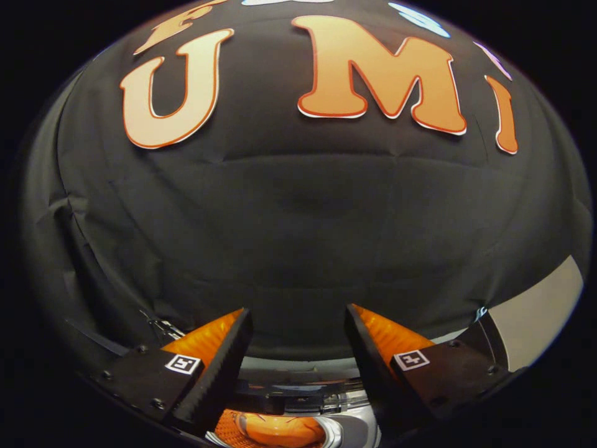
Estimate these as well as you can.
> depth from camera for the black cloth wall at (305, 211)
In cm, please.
42.1
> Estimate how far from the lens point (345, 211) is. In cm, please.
41.8
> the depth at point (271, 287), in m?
0.527
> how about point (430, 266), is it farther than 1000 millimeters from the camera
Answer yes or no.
No.
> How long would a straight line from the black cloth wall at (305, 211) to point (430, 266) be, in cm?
40.1
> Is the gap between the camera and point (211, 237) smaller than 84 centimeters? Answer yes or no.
Yes.
